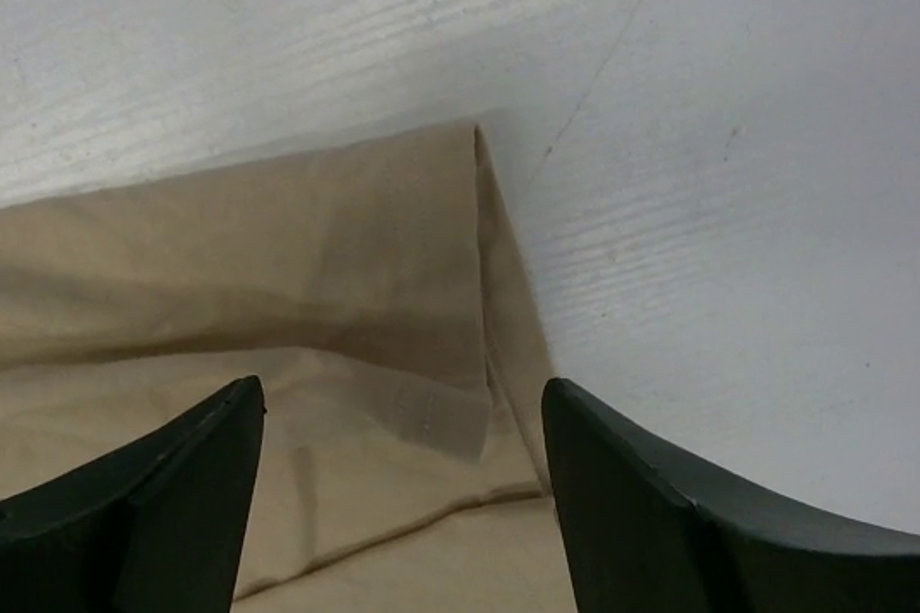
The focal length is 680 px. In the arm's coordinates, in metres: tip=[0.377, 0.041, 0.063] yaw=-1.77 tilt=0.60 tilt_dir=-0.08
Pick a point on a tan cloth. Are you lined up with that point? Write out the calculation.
Tan cloth: at (26, 338)
Spot straight below the gripper: (418, 323)
Offset right in the image ≈ -0.123 m
Offset up in the image ≈ -0.006 m
Image right, in the arm's axes = (cos(yaw), sin(yaw)) = (cos(-1.77), sin(-1.77)) = (-0.198, -0.980)
Image up, in the arm's axes = (-sin(yaw), cos(yaw)) = (0.980, -0.198)
Move = offset right × image right + offset up × image up = -0.123 × (-0.198, -0.980) + (-0.006) × (0.980, -0.198) = (0.018, 0.122) m
Goal = tip + move = (0.377, 0.041) + (0.018, 0.122) = (0.395, 0.163) m
Length of the move = √(0.018² + 0.122²) = 0.123 m
Lined up (within 0.02 m)? 0.123 ≥ 0.02, so no
